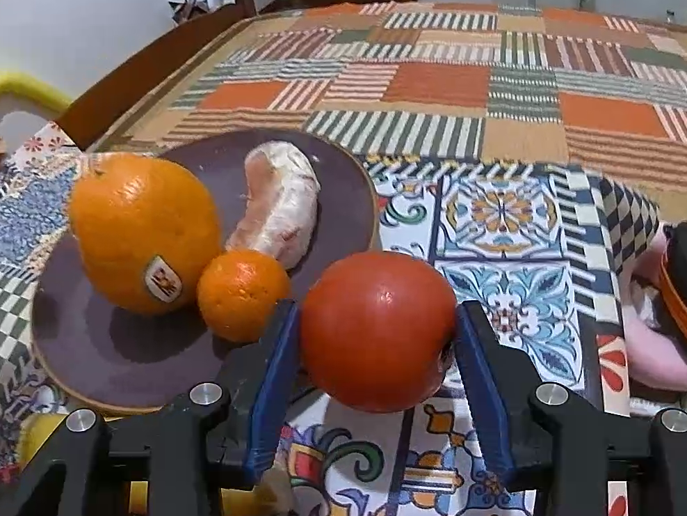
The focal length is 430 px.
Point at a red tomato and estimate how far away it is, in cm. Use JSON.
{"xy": [380, 332], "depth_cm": 10.4}
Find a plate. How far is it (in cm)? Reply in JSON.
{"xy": [122, 360], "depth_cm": 15.7}
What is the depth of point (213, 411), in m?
0.070
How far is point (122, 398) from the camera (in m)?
0.131
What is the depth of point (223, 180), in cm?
25.3
